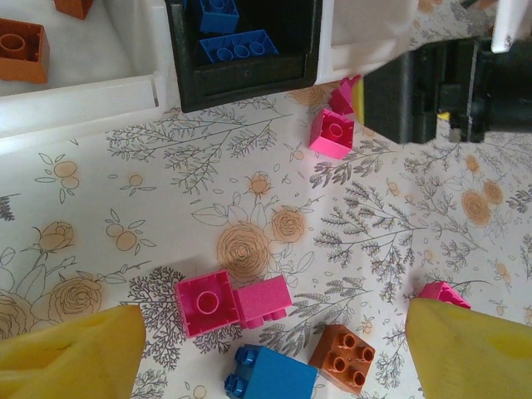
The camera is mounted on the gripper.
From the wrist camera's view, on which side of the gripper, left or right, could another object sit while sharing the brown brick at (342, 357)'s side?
right

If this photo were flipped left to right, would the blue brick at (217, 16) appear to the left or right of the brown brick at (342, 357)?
right

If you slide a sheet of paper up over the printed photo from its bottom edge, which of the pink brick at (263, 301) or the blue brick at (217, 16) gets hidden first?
the pink brick

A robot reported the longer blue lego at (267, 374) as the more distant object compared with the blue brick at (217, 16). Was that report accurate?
no

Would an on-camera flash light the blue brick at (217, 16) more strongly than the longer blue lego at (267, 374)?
no

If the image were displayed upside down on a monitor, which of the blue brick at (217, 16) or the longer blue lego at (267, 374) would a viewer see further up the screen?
the longer blue lego

